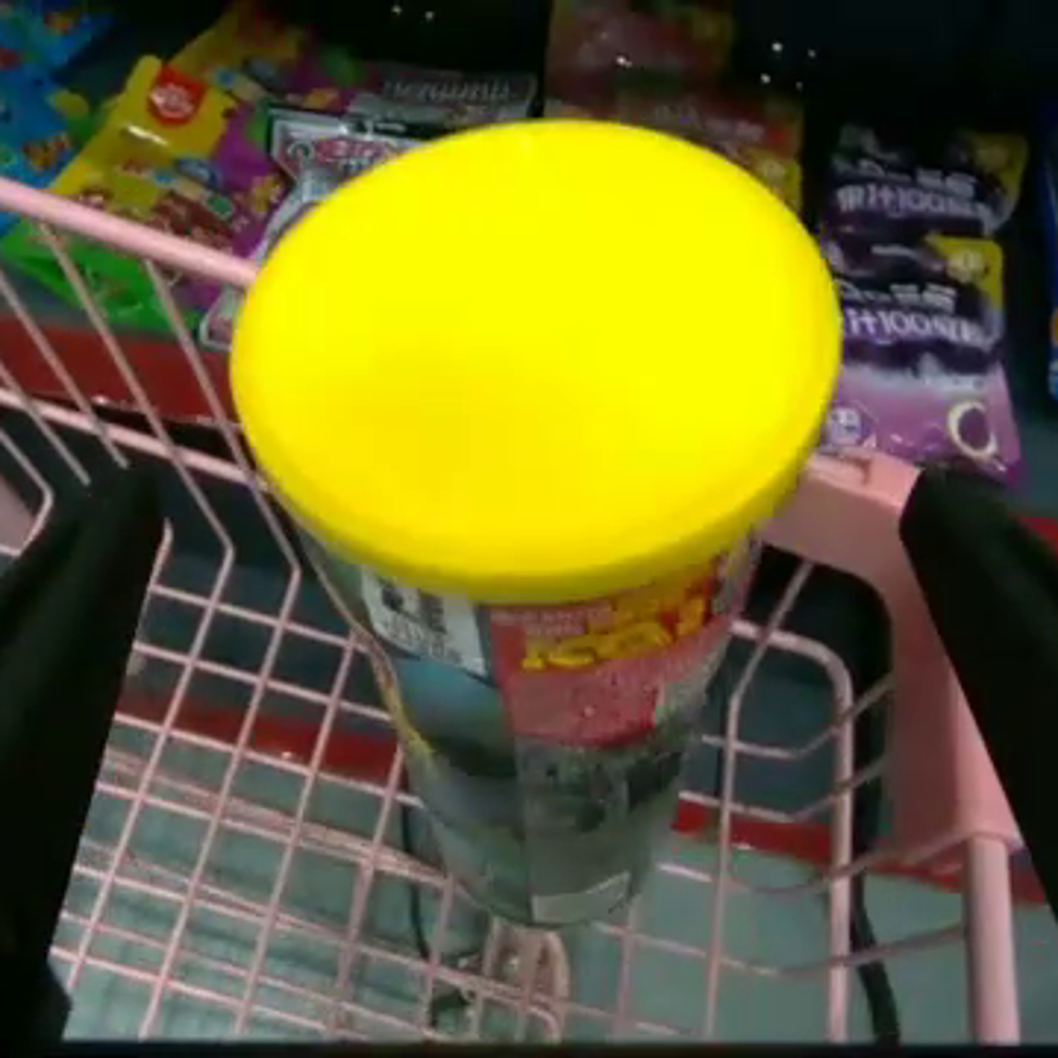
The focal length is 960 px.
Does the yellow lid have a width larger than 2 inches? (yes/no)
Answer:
Yes
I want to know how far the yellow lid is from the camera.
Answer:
~4.0 inches
